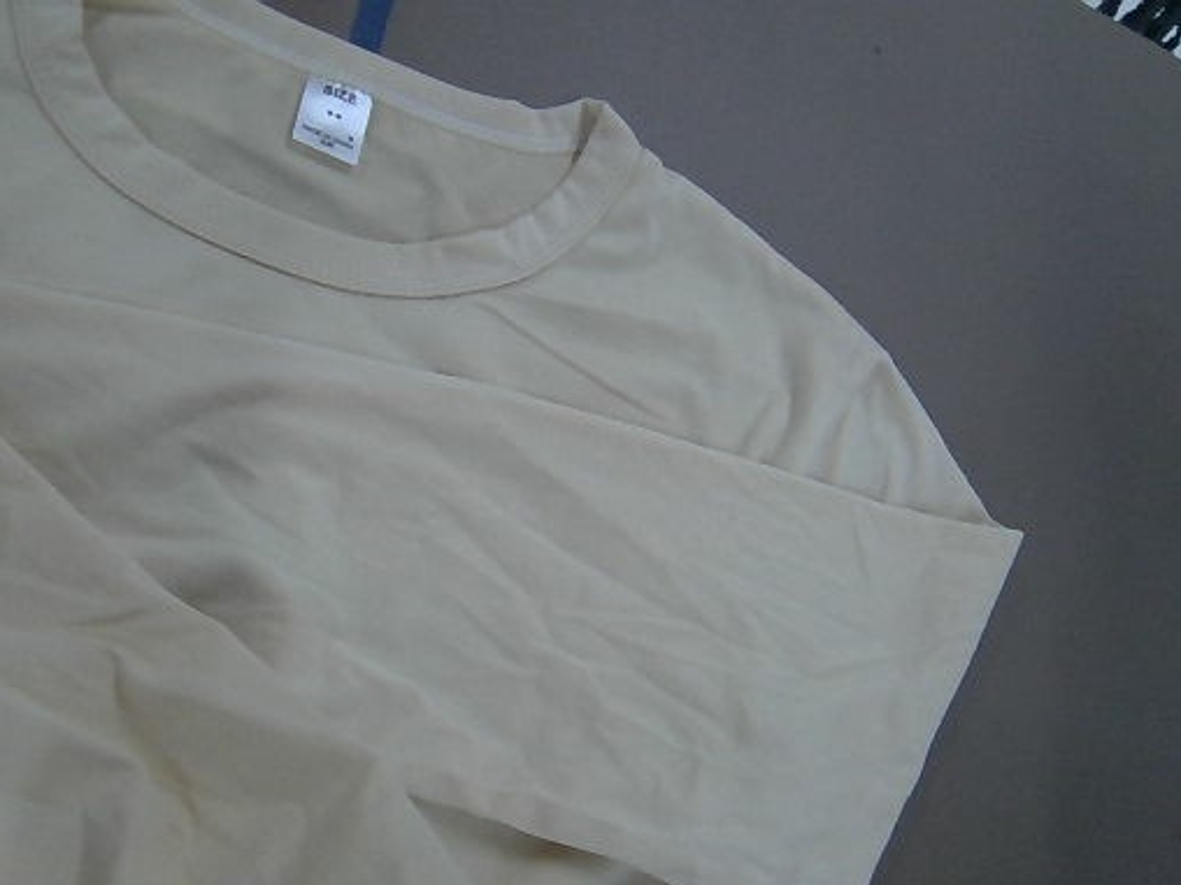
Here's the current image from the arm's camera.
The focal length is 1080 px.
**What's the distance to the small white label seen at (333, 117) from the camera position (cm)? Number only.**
32.9

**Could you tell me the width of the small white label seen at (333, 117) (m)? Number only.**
0.021

